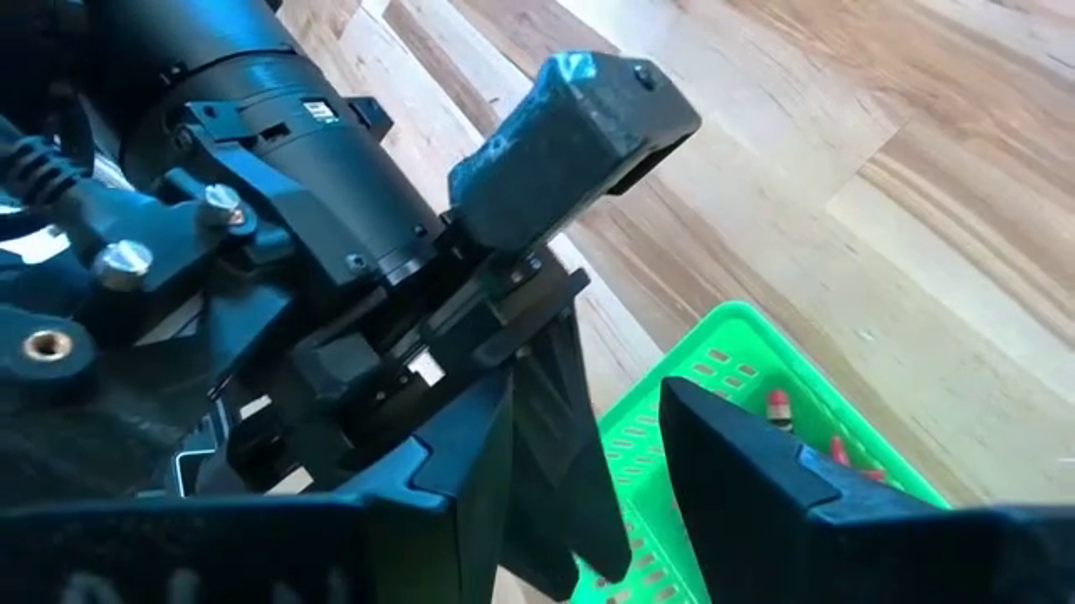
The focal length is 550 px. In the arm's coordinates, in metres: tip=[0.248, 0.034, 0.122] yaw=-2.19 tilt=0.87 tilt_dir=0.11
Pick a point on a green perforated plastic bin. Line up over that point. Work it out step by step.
Green perforated plastic bin: pixel (733, 354)
Spot straight below the gripper: (789, 417)
Offset right in the image ~ -0.008 m
Offset up in the image ~ 0.021 m
Image right, in the arm's axes = (cos(yaw), sin(yaw)) = (cos(-2.19), sin(-2.19)) = (-0.580, -0.814)
Image up, in the arm's axes = (-sin(yaw), cos(yaw)) = (0.814, -0.580)
Move = offset right * image right + offset up * image up = -0.008 * (-0.580, -0.814) + 0.021 * (0.814, -0.580) = (0.022, -0.006) m
Target = tip + move = (0.248, 0.034) + (0.022, -0.006) = (0.270, 0.028) m
Distance to move = sqrt(0.022**2 + (-0.006)**2) = 0.023 m
Lined up before the move (within 0.02 m)? 0.023 >= 0.02, so no
